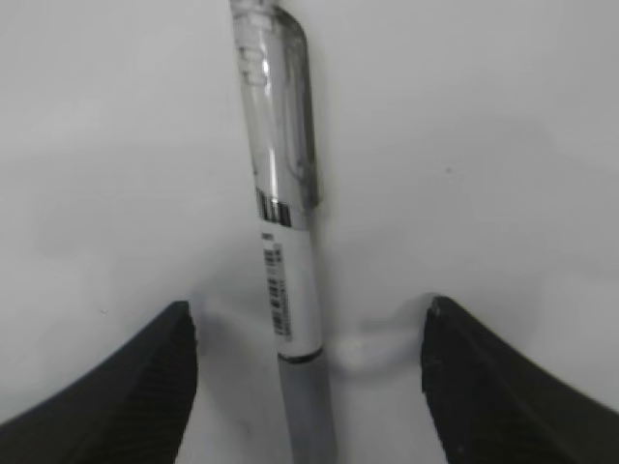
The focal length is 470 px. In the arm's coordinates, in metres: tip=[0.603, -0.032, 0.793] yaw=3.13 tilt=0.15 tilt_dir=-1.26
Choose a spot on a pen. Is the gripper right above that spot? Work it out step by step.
Pen: at (285, 243)
Spot straight below the gripper: (306, 313)
Error right in the picture ≈ -0.004 m
Error up in the picture ≈ 0.021 m
Picture right, in the arm's axes = (cos(yaw), sin(yaw)) = (cos(3.13), sin(3.13)) = (-1.000, 0.012)
Picture up, in the arm's axes = (-sin(yaw), cos(yaw)) = (-0.012, -1.000)
Move = error right × picture right + error up × picture up = -0.004 × (-1.000, 0.012) + 0.021 × (-0.012, -1.000) = (0.004, -0.021) m
New position = tip + move = (0.603, -0.032) + (0.004, -0.021) = (0.607, -0.053) m
Length of the move = √(0.004² + (-0.021)²) = 0.021 m
Lined up (within 0.02 m)? 0.021 ≥ 0.02, so no
